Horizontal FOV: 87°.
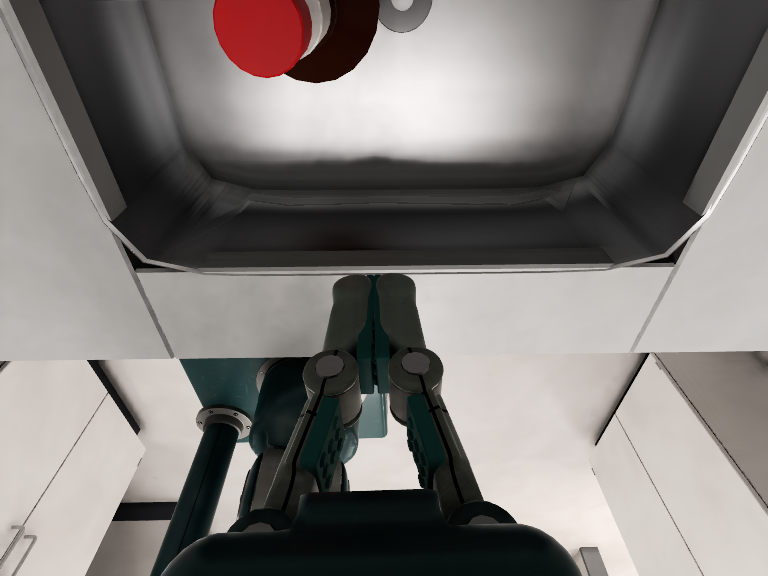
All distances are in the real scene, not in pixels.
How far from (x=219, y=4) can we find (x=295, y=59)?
3.6 cm

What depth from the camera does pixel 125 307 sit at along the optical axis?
426 millimetres

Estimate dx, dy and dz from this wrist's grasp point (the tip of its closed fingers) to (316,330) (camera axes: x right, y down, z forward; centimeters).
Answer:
(-7.2, 3.9, 33.0)

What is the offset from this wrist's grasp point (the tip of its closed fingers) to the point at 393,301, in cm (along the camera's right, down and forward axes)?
(0.5, -0.4, -0.8)

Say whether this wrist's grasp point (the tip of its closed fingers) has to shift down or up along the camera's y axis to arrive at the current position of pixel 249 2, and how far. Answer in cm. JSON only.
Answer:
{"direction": "up", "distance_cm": 13.1}

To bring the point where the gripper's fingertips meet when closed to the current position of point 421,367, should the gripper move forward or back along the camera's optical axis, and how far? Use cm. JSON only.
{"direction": "back", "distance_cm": 2.8}

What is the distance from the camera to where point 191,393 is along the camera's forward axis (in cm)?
192.4

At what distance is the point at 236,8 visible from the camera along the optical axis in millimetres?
175

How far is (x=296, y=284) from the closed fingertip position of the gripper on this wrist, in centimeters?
30.3

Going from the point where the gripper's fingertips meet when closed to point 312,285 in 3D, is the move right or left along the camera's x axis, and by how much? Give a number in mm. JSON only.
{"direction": "left", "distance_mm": 70}

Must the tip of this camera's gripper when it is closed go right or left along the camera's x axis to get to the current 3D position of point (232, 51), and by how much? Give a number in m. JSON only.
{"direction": "left", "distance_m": 0.066}

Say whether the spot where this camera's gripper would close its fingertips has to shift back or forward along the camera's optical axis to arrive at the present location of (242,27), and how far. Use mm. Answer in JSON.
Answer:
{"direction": "forward", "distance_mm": 59}

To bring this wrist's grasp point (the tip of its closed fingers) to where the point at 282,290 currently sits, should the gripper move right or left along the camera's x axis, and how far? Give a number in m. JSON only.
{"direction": "left", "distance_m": 0.101}

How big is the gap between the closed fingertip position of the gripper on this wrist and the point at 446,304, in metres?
0.318

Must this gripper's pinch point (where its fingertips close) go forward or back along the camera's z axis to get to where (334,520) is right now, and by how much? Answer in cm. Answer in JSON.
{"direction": "back", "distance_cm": 6.1}

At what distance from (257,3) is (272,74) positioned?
2.7cm

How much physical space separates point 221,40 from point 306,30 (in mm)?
38

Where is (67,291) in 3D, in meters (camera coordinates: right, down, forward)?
(-0.322, 0.004, 0.411)

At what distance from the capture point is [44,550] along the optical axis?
1392 mm

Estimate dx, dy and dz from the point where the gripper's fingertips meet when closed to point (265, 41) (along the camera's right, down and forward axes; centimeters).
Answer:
(-5.1, -11.9, 6.3)
